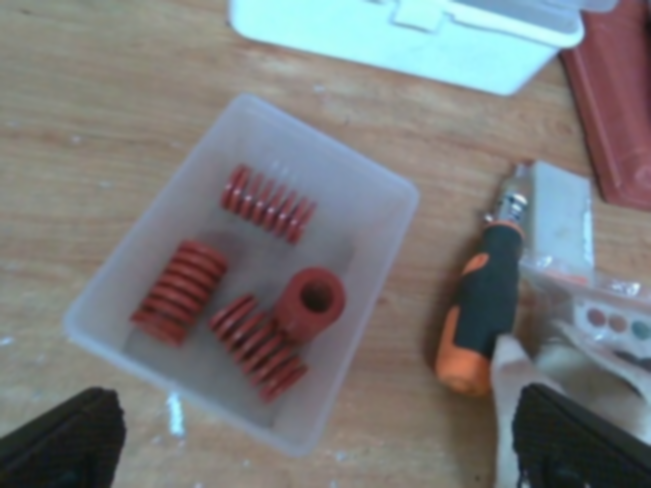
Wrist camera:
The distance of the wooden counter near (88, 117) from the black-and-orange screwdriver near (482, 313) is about 27.1 centimeters.
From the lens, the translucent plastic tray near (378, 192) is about 24.6 centimeters away.
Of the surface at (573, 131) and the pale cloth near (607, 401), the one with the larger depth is the surface at (573, 131).
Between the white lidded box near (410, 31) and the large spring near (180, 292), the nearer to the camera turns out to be the large spring.
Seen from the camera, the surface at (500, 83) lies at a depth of 37.6 centimeters.
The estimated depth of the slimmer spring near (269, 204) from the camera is 25.9 centimeters.
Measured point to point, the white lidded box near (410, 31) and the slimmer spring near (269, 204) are 17.5 centimeters apart.
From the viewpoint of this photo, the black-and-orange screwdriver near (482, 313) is 26.0 centimeters away.
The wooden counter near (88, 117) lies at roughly 28.0 centimeters from the camera.
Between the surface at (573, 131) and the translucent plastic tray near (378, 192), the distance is 25.9 centimeters.
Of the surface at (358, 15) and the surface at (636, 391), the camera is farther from the surface at (358, 15).
